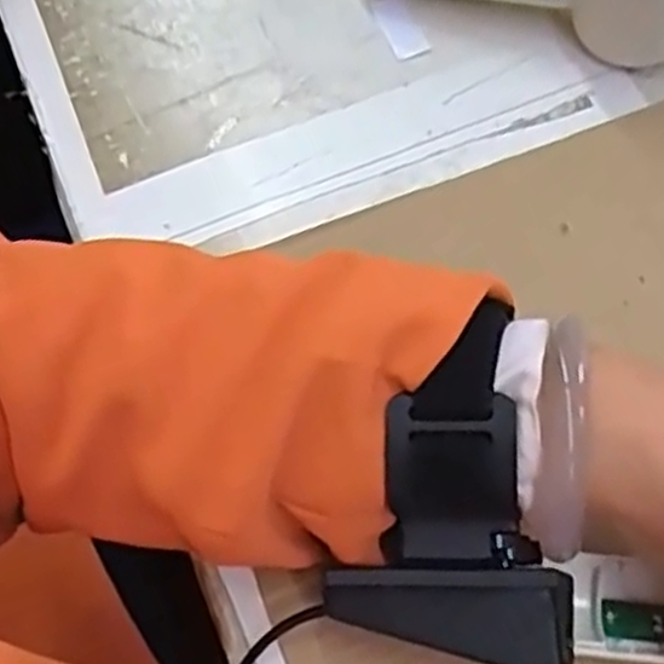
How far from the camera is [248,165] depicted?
38.2 centimetres

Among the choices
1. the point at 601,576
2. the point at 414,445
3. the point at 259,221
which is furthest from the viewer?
the point at 259,221

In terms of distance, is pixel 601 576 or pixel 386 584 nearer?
pixel 386 584

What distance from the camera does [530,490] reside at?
0.809 feet

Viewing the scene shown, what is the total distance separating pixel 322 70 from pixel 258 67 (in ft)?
0.091

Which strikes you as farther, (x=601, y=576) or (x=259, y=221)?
(x=259, y=221)

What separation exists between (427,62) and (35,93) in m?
0.167

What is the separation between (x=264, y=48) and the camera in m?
0.405

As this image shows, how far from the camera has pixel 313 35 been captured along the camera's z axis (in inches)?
15.97

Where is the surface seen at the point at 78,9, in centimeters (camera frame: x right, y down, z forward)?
(-11.2, -14.3, 41.7)

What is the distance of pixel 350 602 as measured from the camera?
277mm

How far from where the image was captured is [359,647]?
0.302 m

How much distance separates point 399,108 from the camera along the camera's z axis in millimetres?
391

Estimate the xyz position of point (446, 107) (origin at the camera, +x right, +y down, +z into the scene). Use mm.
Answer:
(49, -96, 391)

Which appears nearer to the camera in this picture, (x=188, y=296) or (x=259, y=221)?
(x=188, y=296)

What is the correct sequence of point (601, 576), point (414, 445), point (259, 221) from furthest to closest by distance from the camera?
point (259, 221) > point (601, 576) > point (414, 445)

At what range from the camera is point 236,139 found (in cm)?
38.8

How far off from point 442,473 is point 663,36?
0.230m

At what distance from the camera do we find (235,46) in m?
0.409

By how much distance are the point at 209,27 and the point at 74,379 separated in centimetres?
21.6

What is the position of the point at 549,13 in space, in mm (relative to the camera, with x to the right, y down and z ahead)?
(96, -141, 401)

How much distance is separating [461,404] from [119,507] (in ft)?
0.344

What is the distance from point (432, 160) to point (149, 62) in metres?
0.131
